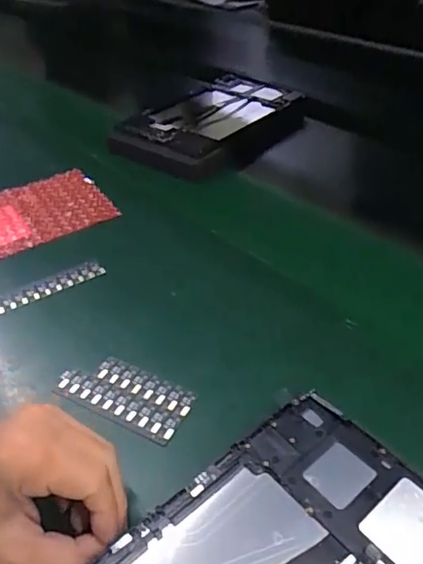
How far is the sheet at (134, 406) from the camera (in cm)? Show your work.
Edges: (62, 372), (177, 429)
Real size ~ 8.9 cm
Apparent size = sqrt((177 - 62)**2 + (429 - 372)**2) = 128 px
Focal length ~ 510 px
Depth = focal length * real size / apparent size = 510 * 8.9 / 128 = 35.5 cm
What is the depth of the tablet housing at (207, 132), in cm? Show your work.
Edges: (109, 146), (303, 98)
Real size ~ 28.6 cm
Apparent size = sqrt((303 - 109)**2 + (146 - 98)**2) = 200 px
Depth = focal length * real size / apparent size = 510 * 28.6 / 200 = 72.9 cm
